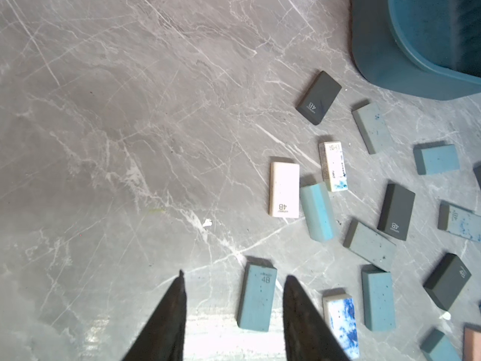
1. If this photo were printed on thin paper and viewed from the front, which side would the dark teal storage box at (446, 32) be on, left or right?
Right
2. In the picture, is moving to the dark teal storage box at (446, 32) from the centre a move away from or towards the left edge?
Away from
